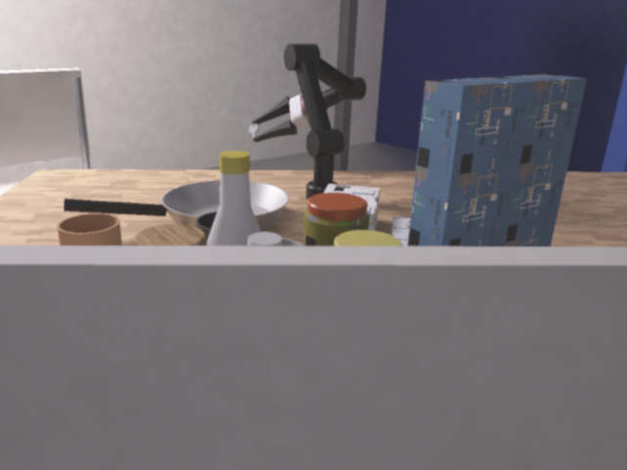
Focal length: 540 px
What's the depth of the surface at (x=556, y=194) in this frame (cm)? 73.2 centimeters
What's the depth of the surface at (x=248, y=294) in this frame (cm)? 22.4 centimeters
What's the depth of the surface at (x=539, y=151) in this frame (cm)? 68.1 centimeters
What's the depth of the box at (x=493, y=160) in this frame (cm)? 63.9 centimeters
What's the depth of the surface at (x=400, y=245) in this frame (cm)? 63.7 centimeters
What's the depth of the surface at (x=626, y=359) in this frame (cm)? 25.3 centimeters
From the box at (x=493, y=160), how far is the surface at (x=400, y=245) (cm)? 14.4 centimeters
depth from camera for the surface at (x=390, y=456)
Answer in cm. 26.3 centimeters
